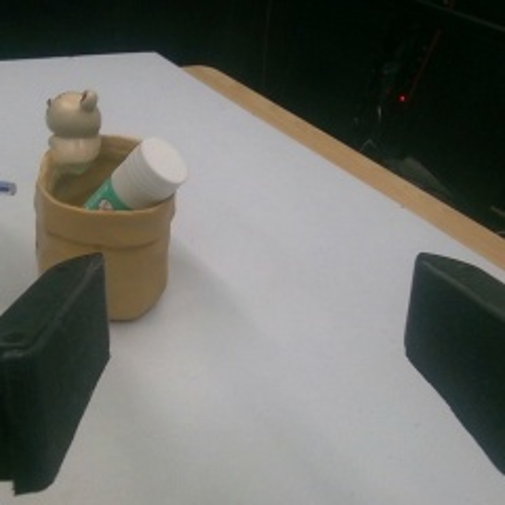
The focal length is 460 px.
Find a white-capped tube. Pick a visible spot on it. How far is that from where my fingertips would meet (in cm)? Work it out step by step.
Where the fingertips would meet: pixel (247, 279), depth ≈ 11.2 cm
White-capped tube: pixel (135, 175), depth ≈ 20.1 cm
Forward = object depth - fingertip depth = 20.1 - 11.2 = 8.9 cm
Right of the fingertips ≈ -4.2 cm
Down from the fingertips ≈ -4.0 cm
Total distance = √(forward² + right² + down²) = √(8.9² + (-4.2)² + (-4.0)²) = 10.6 cm
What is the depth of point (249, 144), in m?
0.461
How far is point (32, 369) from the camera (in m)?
0.063
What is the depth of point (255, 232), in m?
0.346
